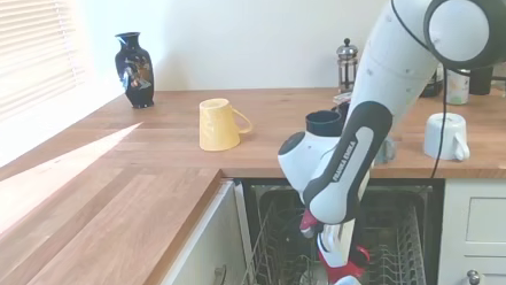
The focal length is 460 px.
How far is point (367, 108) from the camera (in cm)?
67.1
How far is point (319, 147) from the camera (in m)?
0.847
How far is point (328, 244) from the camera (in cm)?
88.1
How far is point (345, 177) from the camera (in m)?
0.734
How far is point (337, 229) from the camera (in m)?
0.921
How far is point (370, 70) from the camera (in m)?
0.676
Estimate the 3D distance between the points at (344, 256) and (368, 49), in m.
0.429
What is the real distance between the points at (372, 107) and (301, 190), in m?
0.281
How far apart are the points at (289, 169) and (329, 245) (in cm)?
16.7
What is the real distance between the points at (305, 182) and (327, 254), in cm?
15.1
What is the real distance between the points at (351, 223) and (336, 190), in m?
0.255
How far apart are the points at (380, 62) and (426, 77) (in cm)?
7.2
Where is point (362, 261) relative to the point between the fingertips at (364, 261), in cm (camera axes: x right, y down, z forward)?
-0.7, -0.4, -1.6
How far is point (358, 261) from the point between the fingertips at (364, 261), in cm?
2.1
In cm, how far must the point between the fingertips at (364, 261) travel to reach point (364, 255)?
2.6
